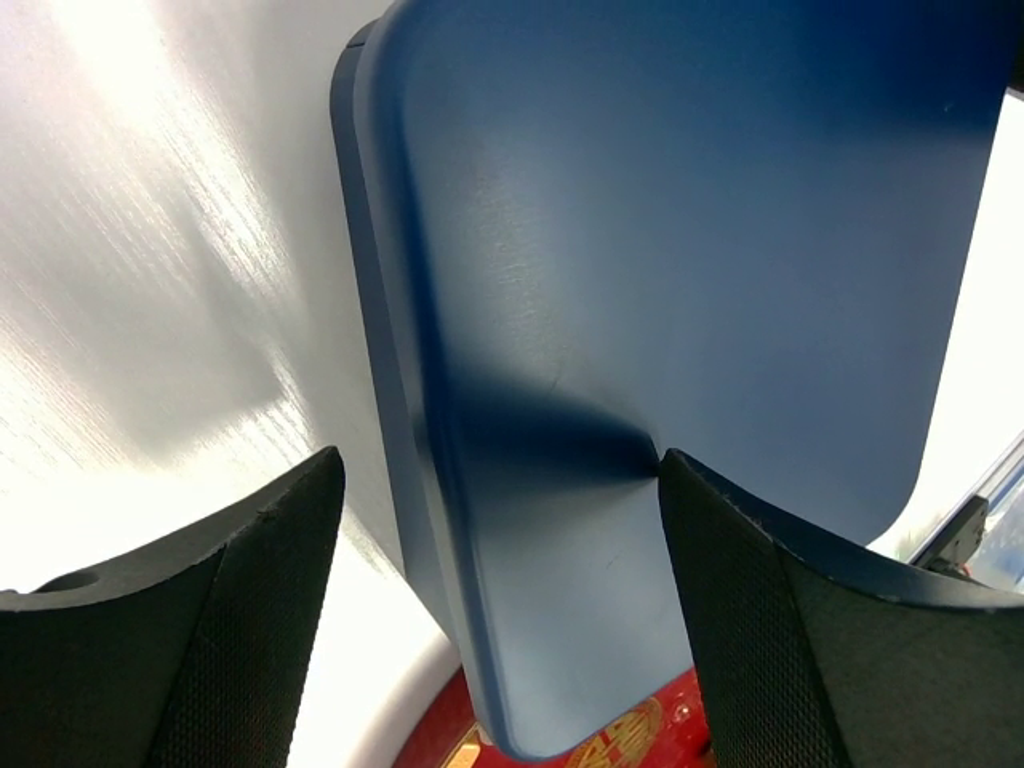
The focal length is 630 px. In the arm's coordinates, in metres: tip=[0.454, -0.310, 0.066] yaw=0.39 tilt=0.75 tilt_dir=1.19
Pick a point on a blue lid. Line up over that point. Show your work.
Blue lid: pixel (674, 223)
Where the gripper would land: (499, 464)
Error right in the picture ≈ 0.027 m
Error up in the picture ≈ 0.056 m
Picture right, in the arm's axes = (cos(yaw), sin(yaw)) = (cos(0.39), sin(0.39)) = (0.925, 0.380)
Picture up, in the arm's axes = (-sin(yaw), cos(yaw)) = (-0.380, 0.925)
Move = error right * picture right + error up * picture up = 0.027 * (0.925, 0.380) + 0.056 * (-0.380, 0.925) = (0.004, 0.062) m
New position = tip + move = (0.454, -0.310) + (0.004, 0.062) = (0.458, -0.248) m
Length of the move = sqrt(0.004^2 + 0.062^2) = 0.062 m
Lined up already (within 0.02 m)? 0.062 >= 0.02, so no
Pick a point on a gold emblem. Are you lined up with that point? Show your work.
Gold emblem: pixel (624, 743)
Where the gripper would land: (499, 464)
Error right in the picture ≈ 0.109 m
Error up in the picture ≈ -0.218 m
Picture right, in the arm's axes = (cos(yaw), sin(yaw)) = (cos(0.39), sin(0.39)) = (0.925, 0.380)
Picture up, in the arm's axes = (-sin(yaw), cos(yaw)) = (-0.380, 0.925)
Move = error right * picture right + error up * picture up = 0.109 * (0.925, 0.380) + (-0.218) * (-0.380, 0.925) = (0.184, -0.160) m
New position = tip + move = (0.454, -0.310) + (0.184, -0.160) = (0.638, -0.470) m
Length of the move = sqrt(0.184^2 + (-0.160)^2) = 0.244 m
Lined up (within 0.02 m)? 0.244 >= 0.02, so no
